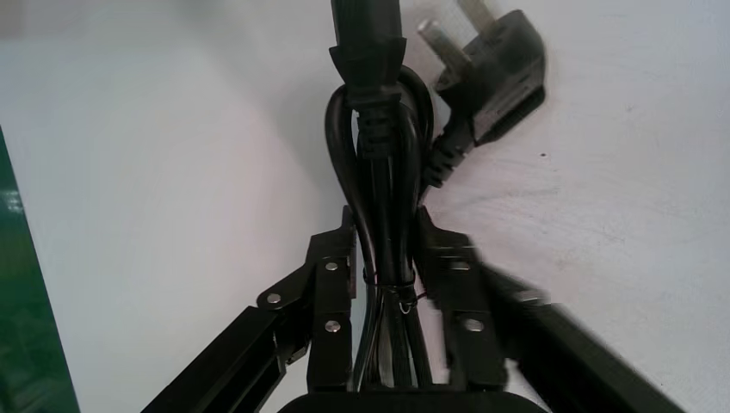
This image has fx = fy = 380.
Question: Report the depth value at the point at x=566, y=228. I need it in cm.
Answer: Approx. 15.0 cm

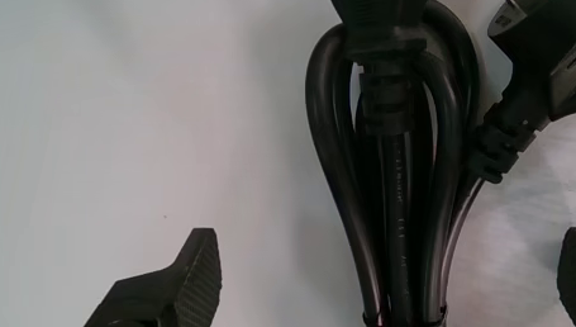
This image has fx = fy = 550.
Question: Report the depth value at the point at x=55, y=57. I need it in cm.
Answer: Approx. 21.4 cm

